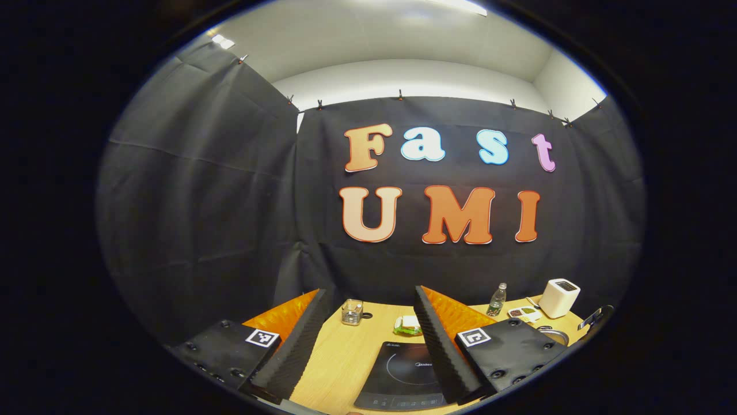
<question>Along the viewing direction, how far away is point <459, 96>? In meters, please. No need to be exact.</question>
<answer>I'd say 0.86 m.</answer>
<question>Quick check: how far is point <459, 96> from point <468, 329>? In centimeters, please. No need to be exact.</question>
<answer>129 cm</answer>
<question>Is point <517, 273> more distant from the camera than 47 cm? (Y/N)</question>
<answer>Y.</answer>
